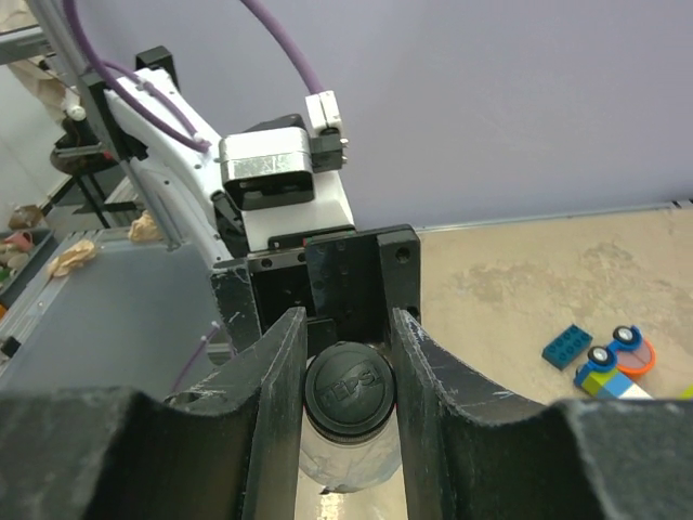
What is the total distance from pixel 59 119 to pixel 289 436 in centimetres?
171.8

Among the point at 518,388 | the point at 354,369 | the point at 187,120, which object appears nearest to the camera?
the point at 354,369

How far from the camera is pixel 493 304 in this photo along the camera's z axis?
659 mm

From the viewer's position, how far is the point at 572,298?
64.5cm

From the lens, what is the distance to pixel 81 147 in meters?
1.453

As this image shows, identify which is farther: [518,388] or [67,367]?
[67,367]

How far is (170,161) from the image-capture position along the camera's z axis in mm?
404

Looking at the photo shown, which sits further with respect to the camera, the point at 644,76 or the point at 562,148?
the point at 562,148

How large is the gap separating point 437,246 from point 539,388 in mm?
309

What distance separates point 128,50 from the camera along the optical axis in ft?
2.123

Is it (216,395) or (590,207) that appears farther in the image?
(590,207)

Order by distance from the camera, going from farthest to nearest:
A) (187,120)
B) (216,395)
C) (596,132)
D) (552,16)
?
(596,132) > (552,16) > (187,120) > (216,395)

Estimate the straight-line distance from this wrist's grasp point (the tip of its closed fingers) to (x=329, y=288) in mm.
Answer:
91

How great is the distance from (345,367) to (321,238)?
0.344 ft

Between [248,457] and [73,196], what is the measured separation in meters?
3.318

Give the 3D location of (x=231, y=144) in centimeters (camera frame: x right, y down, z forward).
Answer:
(-5.6, -5.5, 19.1)

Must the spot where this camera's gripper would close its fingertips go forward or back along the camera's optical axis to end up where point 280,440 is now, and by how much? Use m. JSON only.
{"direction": "back", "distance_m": 0.048}

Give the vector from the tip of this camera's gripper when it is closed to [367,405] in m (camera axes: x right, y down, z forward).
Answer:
(0.005, 0.025, -0.018)

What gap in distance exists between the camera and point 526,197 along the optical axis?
817 mm

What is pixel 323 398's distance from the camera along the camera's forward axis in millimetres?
133

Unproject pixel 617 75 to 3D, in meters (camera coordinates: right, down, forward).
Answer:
(0.410, -0.299, 0.657)

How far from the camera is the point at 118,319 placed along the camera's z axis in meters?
0.752

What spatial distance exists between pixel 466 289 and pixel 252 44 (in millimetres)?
502

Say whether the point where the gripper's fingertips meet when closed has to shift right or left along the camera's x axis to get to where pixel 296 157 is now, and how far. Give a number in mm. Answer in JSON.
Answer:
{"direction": "left", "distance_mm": 25}

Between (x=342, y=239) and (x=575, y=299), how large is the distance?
542mm

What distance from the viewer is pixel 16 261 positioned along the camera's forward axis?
2.175 m

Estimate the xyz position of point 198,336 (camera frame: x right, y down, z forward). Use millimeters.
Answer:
(-256, 114, 695)
